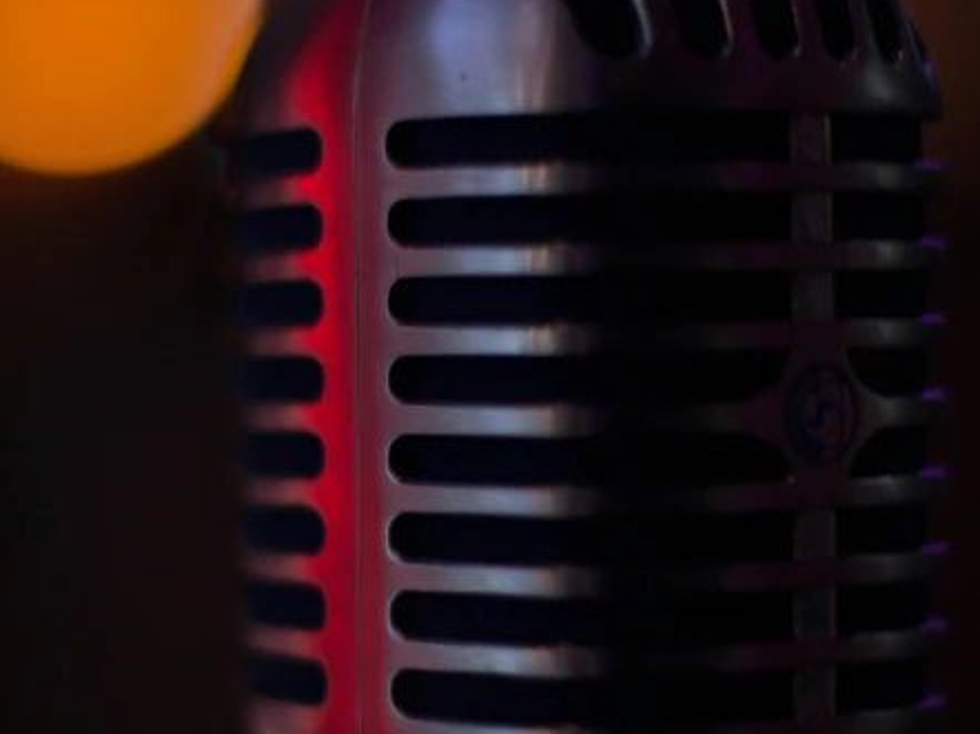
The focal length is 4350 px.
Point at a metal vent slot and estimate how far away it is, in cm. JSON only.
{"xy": [593, 542], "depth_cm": 49.2}
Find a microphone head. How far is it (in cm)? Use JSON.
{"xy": [586, 400], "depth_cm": 49.1}
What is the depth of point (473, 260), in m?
0.49
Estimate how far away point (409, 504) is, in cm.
50.0
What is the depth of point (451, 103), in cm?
49.8
